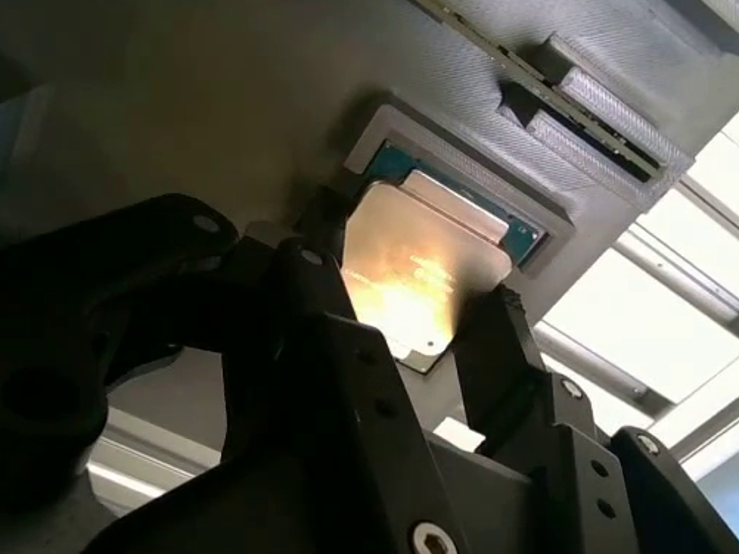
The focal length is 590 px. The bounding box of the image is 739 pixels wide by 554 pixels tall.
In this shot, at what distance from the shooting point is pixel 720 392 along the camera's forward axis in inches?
7.57

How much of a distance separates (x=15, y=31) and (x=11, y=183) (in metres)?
0.04

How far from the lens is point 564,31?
0.13 meters

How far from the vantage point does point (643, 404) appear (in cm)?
19.8

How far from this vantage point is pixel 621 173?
0.12m

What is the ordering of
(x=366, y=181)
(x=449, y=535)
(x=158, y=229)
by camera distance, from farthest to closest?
(x=366, y=181) → (x=158, y=229) → (x=449, y=535)

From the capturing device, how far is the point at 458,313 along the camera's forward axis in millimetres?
151

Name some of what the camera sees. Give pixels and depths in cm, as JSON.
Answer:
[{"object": "cpu", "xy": [416, 263], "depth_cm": 14.5}]

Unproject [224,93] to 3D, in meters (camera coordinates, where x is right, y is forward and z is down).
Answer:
(-0.034, 0.139, -0.043)

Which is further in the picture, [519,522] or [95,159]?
[95,159]

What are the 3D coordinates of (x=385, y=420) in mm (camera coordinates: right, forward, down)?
(2, 77, 19)

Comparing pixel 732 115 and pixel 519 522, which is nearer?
pixel 519 522

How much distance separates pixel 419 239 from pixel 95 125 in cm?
8.3

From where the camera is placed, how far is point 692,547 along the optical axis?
3.53 inches

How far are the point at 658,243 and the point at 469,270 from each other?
0.200ft

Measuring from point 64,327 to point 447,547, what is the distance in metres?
0.05

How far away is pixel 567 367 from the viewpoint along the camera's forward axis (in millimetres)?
188

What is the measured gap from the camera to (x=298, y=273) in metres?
0.11
